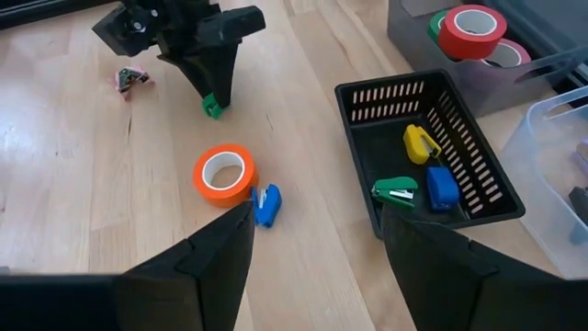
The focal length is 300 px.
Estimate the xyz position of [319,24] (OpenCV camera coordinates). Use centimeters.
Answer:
(3.7, -19.8, 42.2)

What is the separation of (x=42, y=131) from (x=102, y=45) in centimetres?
15.8

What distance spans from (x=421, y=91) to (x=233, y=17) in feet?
0.646

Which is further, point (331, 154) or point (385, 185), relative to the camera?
point (331, 154)

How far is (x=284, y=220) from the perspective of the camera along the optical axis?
0.284 meters

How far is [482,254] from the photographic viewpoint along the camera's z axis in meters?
0.068

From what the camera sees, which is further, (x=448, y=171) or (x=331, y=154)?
(x=331, y=154)

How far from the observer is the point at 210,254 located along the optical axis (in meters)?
0.066

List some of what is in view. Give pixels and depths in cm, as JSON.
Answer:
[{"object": "small blue stapler", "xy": [266, 204], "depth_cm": 27.6}, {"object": "black slotted basket", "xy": [478, 170], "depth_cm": 25.4}]

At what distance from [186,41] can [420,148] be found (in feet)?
0.829

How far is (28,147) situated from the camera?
357 millimetres

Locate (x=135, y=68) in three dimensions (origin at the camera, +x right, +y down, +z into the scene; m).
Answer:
(-0.218, -0.132, 0.409)

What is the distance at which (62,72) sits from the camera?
419mm

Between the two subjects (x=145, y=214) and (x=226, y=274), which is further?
(x=145, y=214)

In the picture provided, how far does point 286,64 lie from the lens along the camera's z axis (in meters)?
0.387

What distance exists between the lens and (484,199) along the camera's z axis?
0.248m

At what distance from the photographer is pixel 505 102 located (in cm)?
30.9

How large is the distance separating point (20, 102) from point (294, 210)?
403 millimetres
